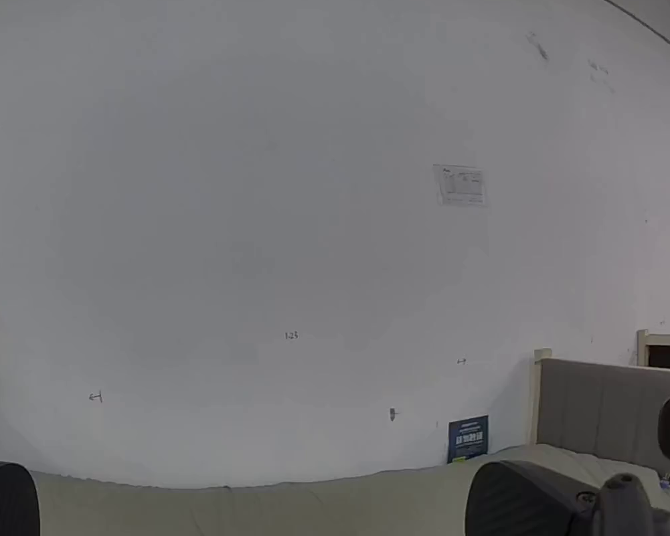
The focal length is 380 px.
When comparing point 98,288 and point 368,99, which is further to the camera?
point 368,99

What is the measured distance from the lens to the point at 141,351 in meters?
1.061

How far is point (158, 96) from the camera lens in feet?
3.895

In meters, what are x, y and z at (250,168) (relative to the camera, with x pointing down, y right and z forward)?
(-0.334, -0.274, 1.224)

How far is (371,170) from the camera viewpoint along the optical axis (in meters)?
1.322

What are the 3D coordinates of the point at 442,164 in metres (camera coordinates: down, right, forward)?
(-0.390, 0.419, 1.398)

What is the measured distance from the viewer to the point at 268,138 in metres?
1.253

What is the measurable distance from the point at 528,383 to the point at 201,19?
6.374ft

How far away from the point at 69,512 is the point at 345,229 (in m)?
1.184

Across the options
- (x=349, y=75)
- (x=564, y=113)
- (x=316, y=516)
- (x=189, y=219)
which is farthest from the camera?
(x=564, y=113)

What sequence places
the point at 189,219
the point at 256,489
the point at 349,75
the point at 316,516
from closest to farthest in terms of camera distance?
the point at 316,516
the point at 256,489
the point at 189,219
the point at 349,75

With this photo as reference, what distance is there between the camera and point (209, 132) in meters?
1.209

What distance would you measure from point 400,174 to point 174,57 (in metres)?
0.962

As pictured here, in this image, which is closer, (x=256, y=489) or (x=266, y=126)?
(x=256, y=489)

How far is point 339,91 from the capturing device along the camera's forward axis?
1.342m

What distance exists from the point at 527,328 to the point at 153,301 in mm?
1374

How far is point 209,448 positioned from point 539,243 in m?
1.460

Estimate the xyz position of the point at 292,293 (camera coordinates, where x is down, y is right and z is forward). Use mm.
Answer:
(81, -132, 1199)

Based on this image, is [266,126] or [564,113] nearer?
[266,126]

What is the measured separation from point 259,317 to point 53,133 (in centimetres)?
103.2

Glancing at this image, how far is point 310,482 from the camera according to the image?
112.1 centimetres

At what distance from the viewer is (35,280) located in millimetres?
1000

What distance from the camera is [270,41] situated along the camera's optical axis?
1.315 meters
